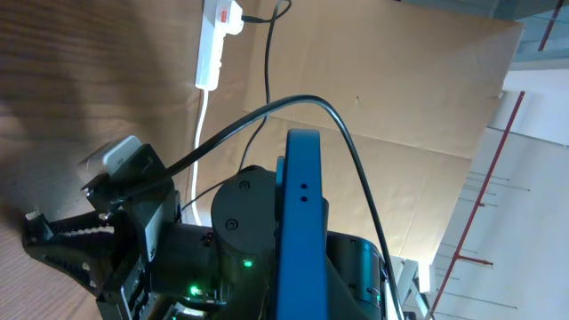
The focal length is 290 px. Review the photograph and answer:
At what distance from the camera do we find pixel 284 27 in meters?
0.89

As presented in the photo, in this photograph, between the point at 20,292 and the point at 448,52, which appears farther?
the point at 448,52

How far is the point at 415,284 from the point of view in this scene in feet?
11.46

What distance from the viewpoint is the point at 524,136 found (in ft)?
9.42

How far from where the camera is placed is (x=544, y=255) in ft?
10.36

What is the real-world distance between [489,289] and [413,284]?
2.795ft

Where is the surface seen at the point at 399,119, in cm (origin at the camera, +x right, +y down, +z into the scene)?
(36.1, -13.1, 92.3)

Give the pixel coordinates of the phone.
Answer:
(298, 221)

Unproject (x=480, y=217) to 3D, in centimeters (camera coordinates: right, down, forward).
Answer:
(215.3, 63.4, 318.4)

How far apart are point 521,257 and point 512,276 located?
26.4 cm

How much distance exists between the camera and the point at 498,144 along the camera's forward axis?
2.94 m

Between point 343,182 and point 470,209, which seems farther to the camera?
point 470,209

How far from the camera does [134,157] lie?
197 millimetres

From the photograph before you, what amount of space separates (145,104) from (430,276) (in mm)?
3856

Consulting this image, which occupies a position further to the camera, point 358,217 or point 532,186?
point 532,186

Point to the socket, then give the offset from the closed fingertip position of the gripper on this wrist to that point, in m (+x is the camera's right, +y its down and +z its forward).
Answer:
(216, 40), offset (-0.120, -0.240, 0.399)

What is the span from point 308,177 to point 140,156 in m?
0.15

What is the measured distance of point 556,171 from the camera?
2905mm

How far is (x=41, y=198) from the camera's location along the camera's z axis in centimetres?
23.2
